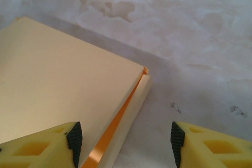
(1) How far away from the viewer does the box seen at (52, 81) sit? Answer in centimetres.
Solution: 12.2
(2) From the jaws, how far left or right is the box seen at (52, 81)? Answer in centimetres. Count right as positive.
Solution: -5.3
